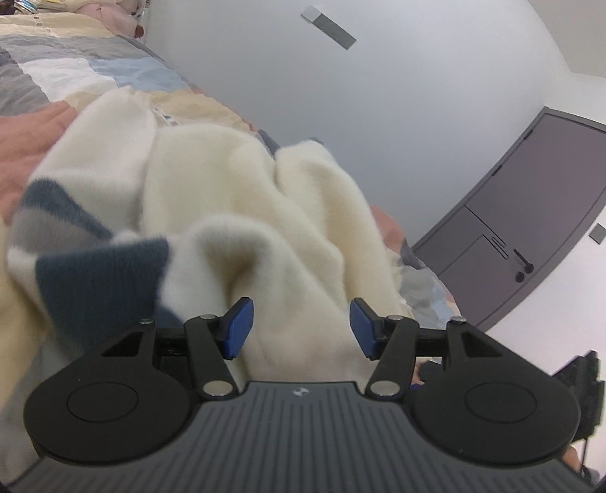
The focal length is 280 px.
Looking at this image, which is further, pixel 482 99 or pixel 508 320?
pixel 482 99

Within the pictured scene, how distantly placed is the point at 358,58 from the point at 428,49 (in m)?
0.45

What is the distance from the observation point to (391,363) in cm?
7.3

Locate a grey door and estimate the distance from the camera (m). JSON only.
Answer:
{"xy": [530, 212], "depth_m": 1.206}

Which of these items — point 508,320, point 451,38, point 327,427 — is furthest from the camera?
point 451,38

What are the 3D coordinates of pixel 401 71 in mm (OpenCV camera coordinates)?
(574, -985, 1374)

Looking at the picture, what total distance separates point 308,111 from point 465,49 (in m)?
1.11

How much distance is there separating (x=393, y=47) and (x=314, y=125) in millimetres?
691

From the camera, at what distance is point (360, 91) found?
57.27 inches

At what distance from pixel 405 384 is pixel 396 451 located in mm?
24

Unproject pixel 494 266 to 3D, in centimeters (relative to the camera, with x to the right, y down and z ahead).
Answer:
(102.2, 14.5, 125.9)

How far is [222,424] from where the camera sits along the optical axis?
4.8 centimetres

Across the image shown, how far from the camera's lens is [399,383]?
0.06m

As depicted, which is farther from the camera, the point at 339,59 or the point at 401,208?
the point at 401,208

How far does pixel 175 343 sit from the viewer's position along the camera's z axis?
9.1 cm

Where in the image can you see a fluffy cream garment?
(235, 197)

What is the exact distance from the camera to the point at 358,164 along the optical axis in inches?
65.46

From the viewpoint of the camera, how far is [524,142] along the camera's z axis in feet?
4.86

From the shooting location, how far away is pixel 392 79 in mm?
1403
